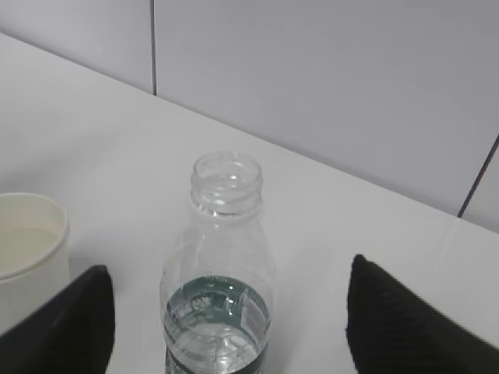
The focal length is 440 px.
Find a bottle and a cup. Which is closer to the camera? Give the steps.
Bottle: pixel (217, 294), depth ~ 20.7 cm
Cup: pixel (8, 261), depth ~ 29.2 cm
Depths: 20.7 < 29.2
Closer to the camera: bottle
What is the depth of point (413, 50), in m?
0.403
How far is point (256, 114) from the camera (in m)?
0.538
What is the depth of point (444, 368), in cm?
7.3
